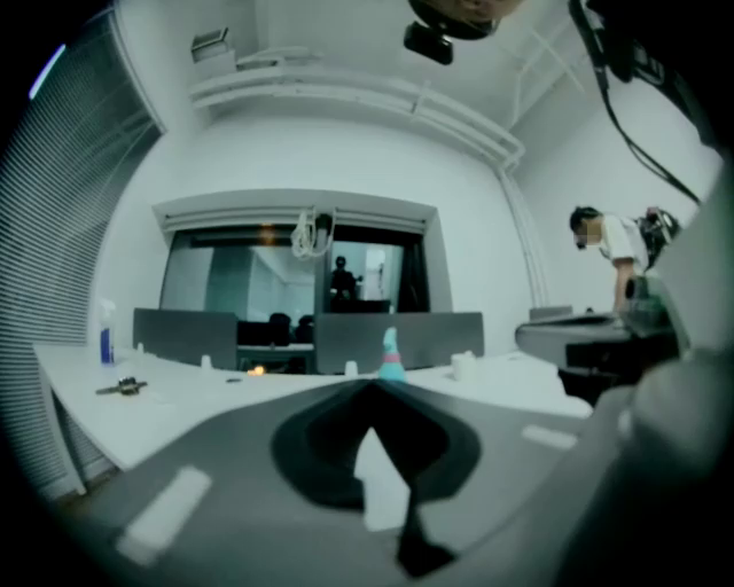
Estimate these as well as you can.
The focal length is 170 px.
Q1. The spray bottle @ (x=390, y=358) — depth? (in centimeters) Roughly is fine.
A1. 33 cm.

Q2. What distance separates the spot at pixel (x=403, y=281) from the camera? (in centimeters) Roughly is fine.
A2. 153 cm.

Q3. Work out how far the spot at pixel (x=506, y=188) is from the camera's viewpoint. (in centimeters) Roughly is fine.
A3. 148 cm.

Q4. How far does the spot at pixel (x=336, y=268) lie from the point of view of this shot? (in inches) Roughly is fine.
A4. 52 in.

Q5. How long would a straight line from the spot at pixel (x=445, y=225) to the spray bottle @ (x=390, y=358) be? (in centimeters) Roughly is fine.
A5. 112 cm.

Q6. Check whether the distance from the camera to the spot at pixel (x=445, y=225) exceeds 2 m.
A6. No.

